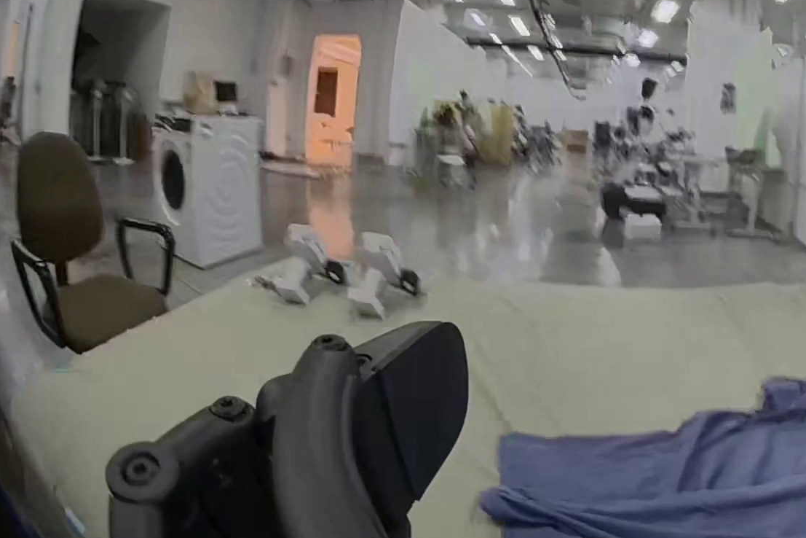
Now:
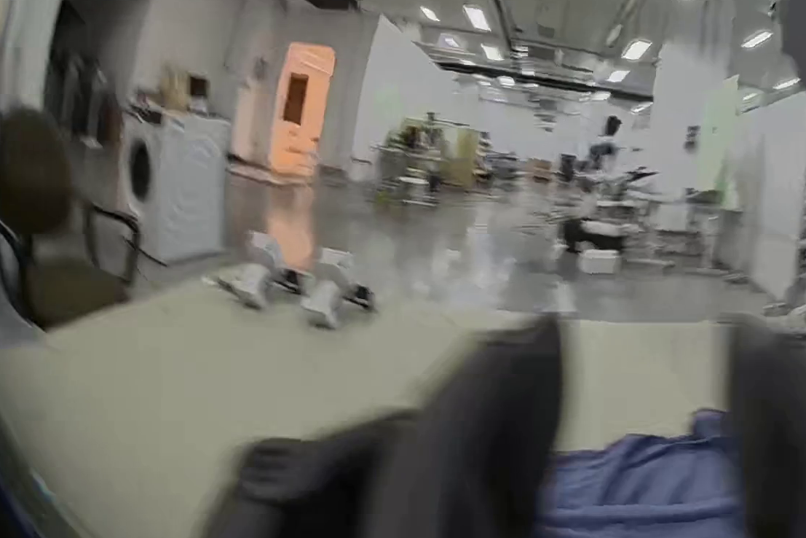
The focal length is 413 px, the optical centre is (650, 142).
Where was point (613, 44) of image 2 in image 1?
[641, 7]
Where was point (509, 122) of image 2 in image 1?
[541, 94]
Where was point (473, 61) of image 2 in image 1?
[501, 36]
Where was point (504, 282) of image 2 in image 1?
[548, 254]
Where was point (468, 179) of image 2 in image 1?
[505, 154]
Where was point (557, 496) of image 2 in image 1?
[633, 485]
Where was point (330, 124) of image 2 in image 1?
[362, 112]
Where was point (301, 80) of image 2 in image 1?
[330, 72]
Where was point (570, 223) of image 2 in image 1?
[610, 190]
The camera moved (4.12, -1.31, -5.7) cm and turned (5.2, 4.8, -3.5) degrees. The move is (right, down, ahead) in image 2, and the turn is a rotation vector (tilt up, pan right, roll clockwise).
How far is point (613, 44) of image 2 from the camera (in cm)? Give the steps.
Match in image 1: (641, 7)
Lens distortion: small
Corrected for the turn = (641, 7) rotated by (-5.2, -4.8, 3.5) degrees = (614, 46)
Disparity in y = 46 − 44 = 2 px, too small to triangulate
Estimated depth ≈ 877.2 cm
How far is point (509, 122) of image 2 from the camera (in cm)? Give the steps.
Match in image 1: (541, 94)
Lens distortion: small
Corrected for the turn = (541, 94) rotated by (-5.2, -4.8, 3.5) degrees = (506, 123)
Disparity in x = 506 − 509 = -3 px, too small to triangulate
Estimated depth ≈ 795.2 cm
